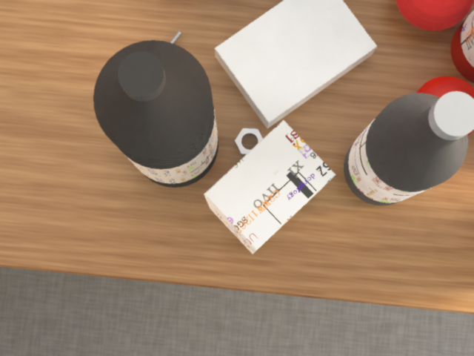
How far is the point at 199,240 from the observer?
0.861 m

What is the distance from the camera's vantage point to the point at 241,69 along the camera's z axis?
844mm

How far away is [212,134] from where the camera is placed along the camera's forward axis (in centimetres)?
72.4

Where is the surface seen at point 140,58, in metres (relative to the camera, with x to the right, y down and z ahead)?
(-0.063, -0.078, 0.564)

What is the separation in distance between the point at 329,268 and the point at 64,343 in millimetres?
872

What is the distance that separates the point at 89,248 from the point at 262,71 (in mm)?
246

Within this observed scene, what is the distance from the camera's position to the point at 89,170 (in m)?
0.869

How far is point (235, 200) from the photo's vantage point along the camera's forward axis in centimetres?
70.0

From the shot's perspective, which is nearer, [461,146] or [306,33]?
[461,146]

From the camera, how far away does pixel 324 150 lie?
87.1cm

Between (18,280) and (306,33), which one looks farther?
(18,280)

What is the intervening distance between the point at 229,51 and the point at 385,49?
164 mm

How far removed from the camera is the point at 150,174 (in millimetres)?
774

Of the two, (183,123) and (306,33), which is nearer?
(183,123)

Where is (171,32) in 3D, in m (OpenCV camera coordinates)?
(-0.067, -0.149, 0.884)

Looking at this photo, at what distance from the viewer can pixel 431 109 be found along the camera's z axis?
58.2 cm

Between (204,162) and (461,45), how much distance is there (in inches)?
10.95

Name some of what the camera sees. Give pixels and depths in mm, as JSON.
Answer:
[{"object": "box", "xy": [268, 186], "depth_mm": 701}, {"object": "nut", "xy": [244, 133], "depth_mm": 859}]
